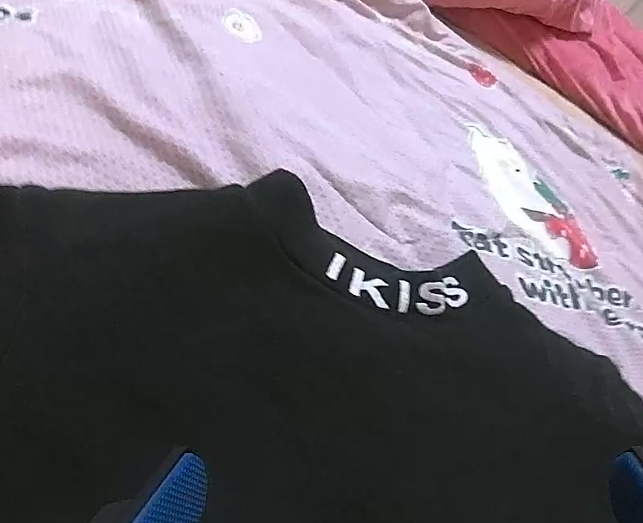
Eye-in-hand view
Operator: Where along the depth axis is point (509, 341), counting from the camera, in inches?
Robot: Estimated at 10.6 in.
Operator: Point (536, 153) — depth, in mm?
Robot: It's 508 mm away.
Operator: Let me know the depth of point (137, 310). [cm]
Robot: It's roughly 17.3 cm from the lens.
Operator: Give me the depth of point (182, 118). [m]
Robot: Point (182, 118) sits about 0.257 m away.
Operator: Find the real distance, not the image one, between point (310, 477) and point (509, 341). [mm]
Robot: About 156 mm.
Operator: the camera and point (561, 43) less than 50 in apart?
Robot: yep
